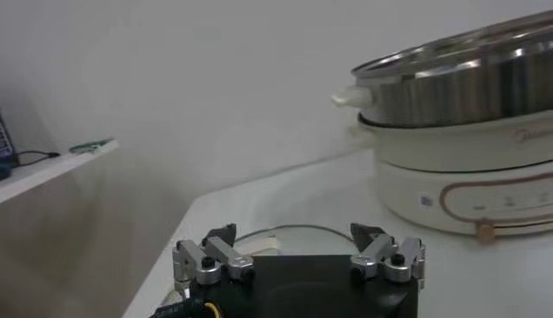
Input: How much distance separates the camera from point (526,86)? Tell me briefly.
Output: Looking through the camera, point (526,86) is about 25.7 cm away.
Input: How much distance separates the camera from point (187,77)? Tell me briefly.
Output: Looking through the camera, point (187,77) is about 69.8 cm away.
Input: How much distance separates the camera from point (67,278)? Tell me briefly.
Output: Looking through the camera, point (67,278) is about 88.7 cm away.
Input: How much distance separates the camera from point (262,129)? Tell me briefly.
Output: Looking through the camera, point (262,129) is about 73.1 cm away.
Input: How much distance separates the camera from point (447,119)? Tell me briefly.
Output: Looking through the camera, point (447,119) is about 29.8 cm away.
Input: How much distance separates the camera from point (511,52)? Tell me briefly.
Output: Looking through the camera, point (511,52) is about 25.2 cm away.
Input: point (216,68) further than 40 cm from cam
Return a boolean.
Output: true
